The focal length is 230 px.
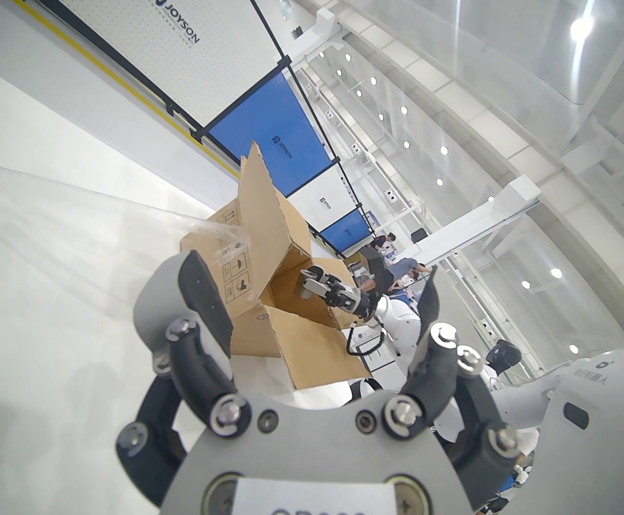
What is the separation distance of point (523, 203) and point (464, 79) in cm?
312.0

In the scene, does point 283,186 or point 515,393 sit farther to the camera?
point 283,186

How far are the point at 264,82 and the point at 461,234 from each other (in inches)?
193.75

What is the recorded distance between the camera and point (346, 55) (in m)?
6.686

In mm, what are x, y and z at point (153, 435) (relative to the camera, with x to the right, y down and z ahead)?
(-48, 52, 63)

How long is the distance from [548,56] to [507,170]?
7.005ft

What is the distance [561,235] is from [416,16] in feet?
19.049

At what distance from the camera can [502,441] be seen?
0.198 ft

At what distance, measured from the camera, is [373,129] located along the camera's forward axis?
714.2 centimetres

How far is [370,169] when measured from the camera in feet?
22.936

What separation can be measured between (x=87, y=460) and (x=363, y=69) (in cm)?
869.1

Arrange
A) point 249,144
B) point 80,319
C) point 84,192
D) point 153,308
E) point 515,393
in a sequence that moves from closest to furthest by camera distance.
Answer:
point 153,308
point 80,319
point 84,192
point 515,393
point 249,144

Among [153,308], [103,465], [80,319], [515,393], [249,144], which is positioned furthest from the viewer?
[249,144]

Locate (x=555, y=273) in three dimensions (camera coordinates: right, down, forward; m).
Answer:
(5.288, 0.356, 4.860)

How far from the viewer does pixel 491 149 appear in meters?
4.836

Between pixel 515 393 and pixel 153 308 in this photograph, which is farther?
pixel 515 393

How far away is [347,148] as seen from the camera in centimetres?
675.6

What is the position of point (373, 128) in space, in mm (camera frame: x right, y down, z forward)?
(1696, -3990, 7145)

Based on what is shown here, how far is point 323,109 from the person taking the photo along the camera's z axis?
6.756 m

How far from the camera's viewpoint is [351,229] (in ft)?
16.593

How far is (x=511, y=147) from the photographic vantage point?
462.2 cm

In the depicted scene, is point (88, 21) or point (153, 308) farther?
point (88, 21)

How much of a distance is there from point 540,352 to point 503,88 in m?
6.194
